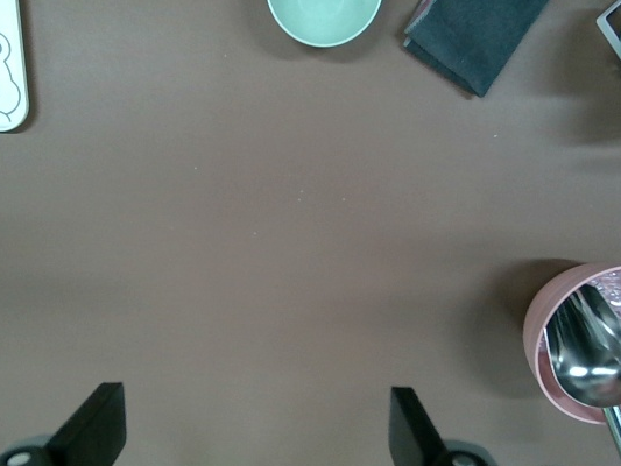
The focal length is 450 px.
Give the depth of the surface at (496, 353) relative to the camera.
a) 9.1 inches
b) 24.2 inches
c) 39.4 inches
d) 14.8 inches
b
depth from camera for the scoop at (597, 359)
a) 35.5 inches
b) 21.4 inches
b
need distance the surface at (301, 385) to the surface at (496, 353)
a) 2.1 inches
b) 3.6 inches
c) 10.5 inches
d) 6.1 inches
c
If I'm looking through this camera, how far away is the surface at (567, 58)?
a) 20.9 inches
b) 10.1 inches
a
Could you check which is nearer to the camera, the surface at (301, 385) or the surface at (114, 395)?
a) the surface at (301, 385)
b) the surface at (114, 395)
b
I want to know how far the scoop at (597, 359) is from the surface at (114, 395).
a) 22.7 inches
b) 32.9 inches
a
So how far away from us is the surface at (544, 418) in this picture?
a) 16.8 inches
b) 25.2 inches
b
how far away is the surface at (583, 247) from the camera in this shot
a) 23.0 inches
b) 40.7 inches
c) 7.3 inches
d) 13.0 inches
a
